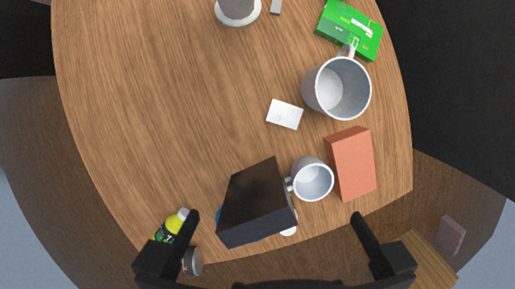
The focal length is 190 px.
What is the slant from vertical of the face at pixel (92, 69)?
90°
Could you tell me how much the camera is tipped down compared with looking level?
75°
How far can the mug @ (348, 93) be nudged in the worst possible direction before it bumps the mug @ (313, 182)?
9 centimeters
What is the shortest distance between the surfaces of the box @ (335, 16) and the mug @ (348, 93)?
2 centimeters
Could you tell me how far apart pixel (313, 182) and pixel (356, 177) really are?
9 centimeters
